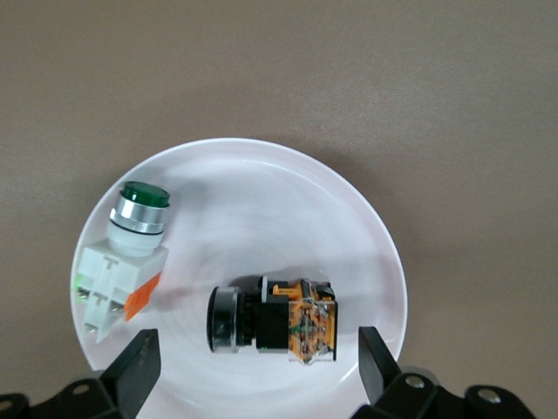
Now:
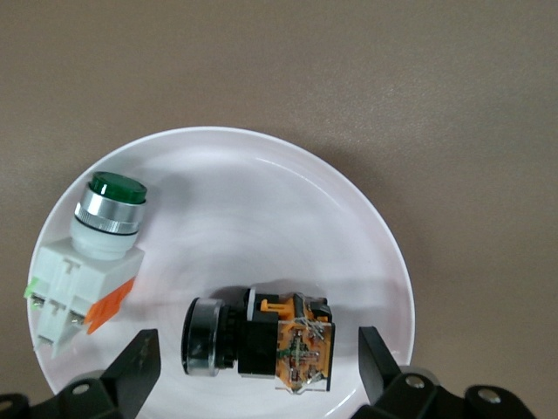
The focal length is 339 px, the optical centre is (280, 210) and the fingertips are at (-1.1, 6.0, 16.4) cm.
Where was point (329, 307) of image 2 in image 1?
[332, 289]
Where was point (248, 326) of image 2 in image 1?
[263, 307]
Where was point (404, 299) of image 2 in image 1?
[397, 281]
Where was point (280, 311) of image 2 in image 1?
[289, 294]
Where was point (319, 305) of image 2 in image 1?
[323, 287]
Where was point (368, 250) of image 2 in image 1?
[364, 238]
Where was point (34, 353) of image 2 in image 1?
[78, 340]
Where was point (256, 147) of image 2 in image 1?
[262, 154]
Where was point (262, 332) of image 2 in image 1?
[275, 312]
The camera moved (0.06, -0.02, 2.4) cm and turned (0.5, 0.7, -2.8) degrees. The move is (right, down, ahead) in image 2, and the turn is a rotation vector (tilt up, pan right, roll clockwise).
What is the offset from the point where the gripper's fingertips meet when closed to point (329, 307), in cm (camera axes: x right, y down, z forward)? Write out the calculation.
Match in image 1: (332, 289)
Lens distortion: small
With the camera's turn undone = (332, 289) rotated by (-0.5, -0.7, 2.8) degrees = (324, 294)
Shift in y = 294 - 307 = -13 px
Pixels from centre = 294 - 210 = 84 px
Depth = (focal length * move down - pixels from centre * move ahead) / shift = (339 * (-0.02) - 84 * 2.4) / (-13) = (-6.78 - 201.6) / (-13) = -208.38 / (-13) = 16.0 cm
Right of the camera = (x - centre x) * depth / focal length = (329 - 280) * 16.0 / 339 = 2.3 cm
Down from the camera = (y - centre y) * depth / focal length = (307 - 210) * 16.0 / 339 = 4.6 cm
Offset = (right, down, depth) - fingertips = (2.3, 4.6, 16.0) - (-1.1, 6.0, 16.4) = (3.4, -1.4, -0.4) cm
Would closing now pinch that exact spot? maybe
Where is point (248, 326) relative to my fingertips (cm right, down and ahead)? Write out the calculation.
Match in image 1: (263, 307)
Lens distortion: small
With the camera's turn undone = (263, 307) rotated by (-0.5, -0.7, 2.8) degrees = (254, 309)
Shift in y = 309 - 326 = -17 px
Pixels from centre = 309 - 210 = 99 px
Depth = (focal length * move down - pixels from centre * move ahead) / shift = (339 * (-0.02) - 99 * 2.4) / (-17) = (-6.78 - 237.6) / (-17) = -244.38 / (-17) = 14.4 cm
Right of the camera = (x - centre x) * depth / focal length = (248 - 280) * 14.4 / 339 = -1.4 cm
Down from the camera = (y - centre y) * depth / focal length = (326 - 210) * 14.4 / 339 = 4.9 cm
Offset = (right, down, depth) - fingertips = (-1.4, 4.9, 14.4) - (-1.1, 6.0, 16.4) = (-0.3, -1.1, -2.0) cm
Would closing now pinch that exact spot? maybe
